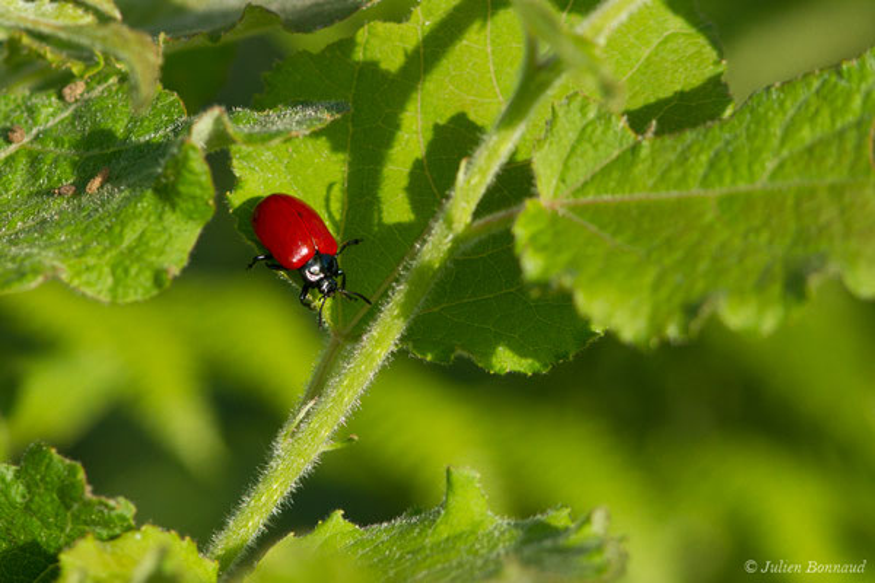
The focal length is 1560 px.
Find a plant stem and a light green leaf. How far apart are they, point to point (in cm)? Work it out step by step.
Plant stem: pixel (385, 325), depth ~ 11.7 cm
Light green leaf: pixel (261, 124), depth ~ 11.8 cm
Gap across the image ~ 1.8 cm
Depth gap = 11.8 - 11.7 = 0.1 cm
Total distance = sqrt(gap across the image**2 + depth gap**2) = sqrt(1.8**2 + 0.1**2) = 1.8 cm
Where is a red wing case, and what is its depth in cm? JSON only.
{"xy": [290, 231], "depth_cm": 14.2}
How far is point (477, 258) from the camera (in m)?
0.13
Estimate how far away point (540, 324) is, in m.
0.13
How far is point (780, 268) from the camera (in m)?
0.10
